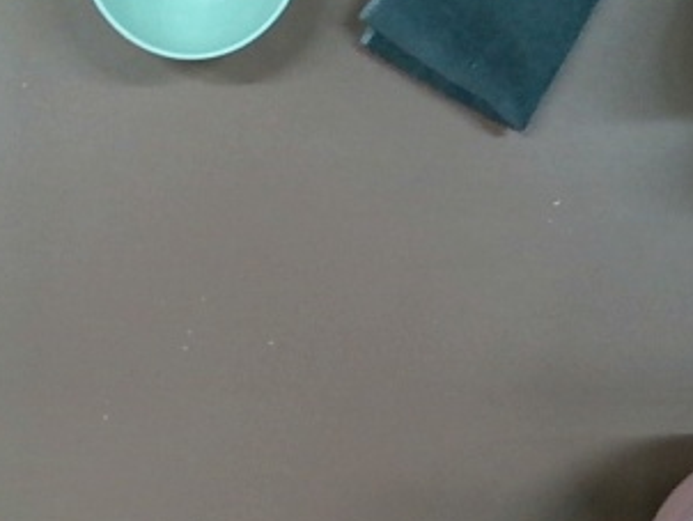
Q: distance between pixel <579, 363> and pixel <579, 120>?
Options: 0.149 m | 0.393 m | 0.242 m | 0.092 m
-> 0.149 m
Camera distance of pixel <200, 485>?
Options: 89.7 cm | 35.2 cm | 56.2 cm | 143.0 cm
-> 56.2 cm
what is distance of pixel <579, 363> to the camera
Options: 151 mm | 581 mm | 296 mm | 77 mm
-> 581 mm
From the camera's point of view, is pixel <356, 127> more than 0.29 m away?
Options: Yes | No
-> Yes
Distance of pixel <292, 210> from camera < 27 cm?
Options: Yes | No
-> No
